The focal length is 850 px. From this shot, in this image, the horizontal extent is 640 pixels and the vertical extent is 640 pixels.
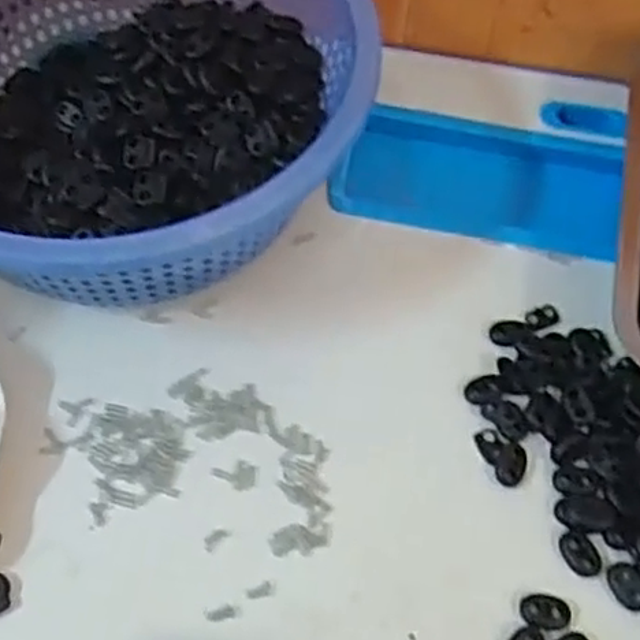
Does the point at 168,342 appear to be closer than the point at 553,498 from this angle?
No

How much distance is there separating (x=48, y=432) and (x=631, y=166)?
33.7 centimetres

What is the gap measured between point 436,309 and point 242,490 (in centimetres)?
14.6

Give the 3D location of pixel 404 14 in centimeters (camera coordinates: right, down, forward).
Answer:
(5.6, -20.4, 56.5)

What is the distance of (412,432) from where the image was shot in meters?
0.437

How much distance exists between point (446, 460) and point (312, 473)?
67 mm

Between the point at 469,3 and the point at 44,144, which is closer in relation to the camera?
the point at 44,144

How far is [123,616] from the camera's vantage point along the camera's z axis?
391mm

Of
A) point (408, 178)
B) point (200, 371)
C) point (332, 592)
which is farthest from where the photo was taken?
point (408, 178)

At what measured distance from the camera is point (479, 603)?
1.302 feet

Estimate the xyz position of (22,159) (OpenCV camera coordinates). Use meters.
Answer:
(-0.168, -0.091, 0.469)

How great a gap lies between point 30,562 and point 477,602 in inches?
8.20

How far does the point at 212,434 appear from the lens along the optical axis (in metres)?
0.434

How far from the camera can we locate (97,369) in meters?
0.451

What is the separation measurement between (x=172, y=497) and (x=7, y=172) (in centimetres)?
20.7

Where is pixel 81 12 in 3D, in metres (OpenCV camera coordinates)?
(-0.159, -0.205, 0.551)

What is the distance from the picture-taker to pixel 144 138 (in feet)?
1.498

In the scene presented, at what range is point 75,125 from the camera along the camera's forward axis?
48.3 centimetres

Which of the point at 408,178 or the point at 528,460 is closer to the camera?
the point at 528,460

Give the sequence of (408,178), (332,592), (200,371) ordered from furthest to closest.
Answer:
(408,178) → (200,371) → (332,592)

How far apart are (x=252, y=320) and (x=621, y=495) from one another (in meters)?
0.204

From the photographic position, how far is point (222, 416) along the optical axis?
1.442 feet

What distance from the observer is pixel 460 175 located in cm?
54.0
